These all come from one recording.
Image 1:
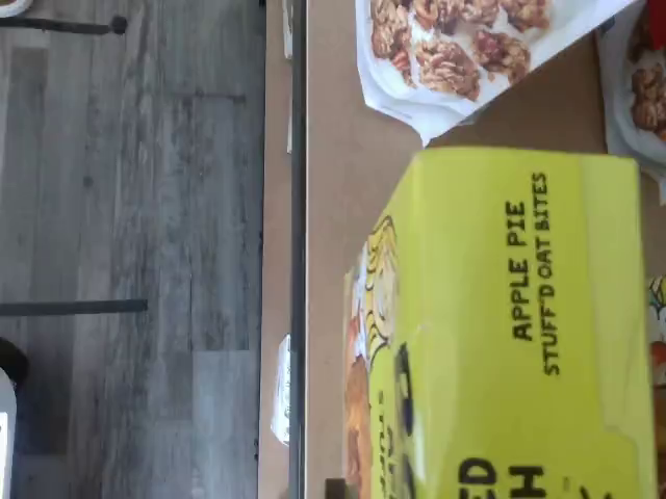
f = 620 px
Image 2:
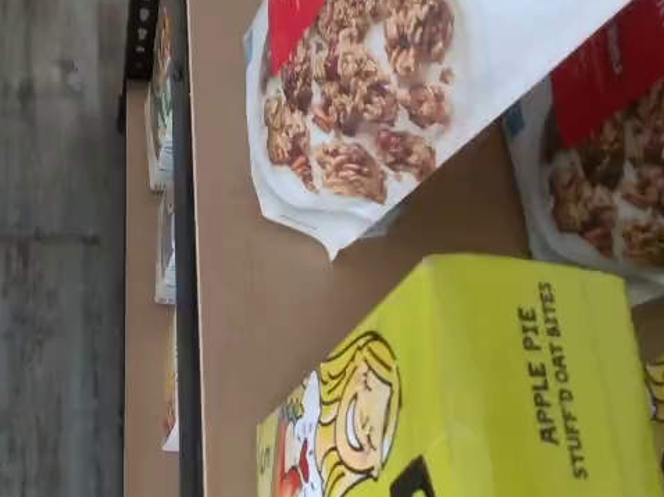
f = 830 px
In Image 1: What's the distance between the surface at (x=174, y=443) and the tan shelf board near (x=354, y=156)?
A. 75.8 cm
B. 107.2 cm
A.
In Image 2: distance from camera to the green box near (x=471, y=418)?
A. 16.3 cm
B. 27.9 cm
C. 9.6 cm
A.
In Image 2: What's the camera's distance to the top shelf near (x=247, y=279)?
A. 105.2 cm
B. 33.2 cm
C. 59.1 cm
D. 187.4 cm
B.
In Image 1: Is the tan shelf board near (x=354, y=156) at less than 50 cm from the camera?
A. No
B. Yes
B.
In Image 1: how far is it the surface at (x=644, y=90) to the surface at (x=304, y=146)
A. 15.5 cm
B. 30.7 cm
A.
